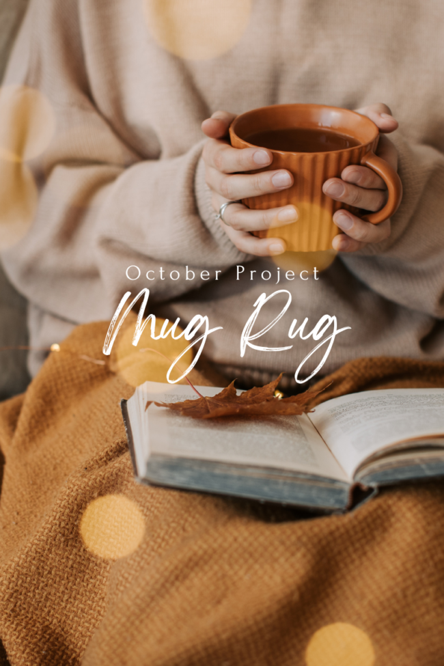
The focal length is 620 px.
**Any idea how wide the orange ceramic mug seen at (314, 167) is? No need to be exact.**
Around 10 cm, I'd say.

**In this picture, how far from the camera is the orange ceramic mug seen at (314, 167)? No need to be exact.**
It's about 37 cm away.

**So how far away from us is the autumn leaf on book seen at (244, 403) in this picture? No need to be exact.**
39 cm.

